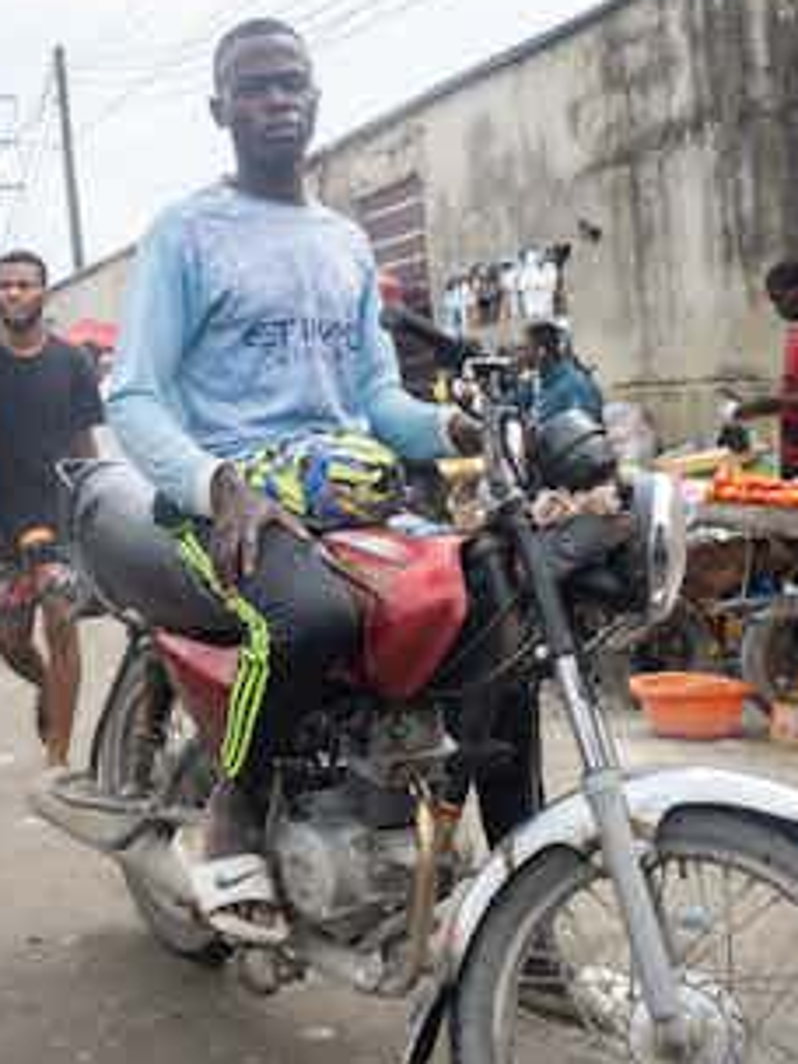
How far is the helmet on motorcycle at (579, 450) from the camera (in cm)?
258.2
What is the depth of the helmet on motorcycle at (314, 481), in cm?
293.0
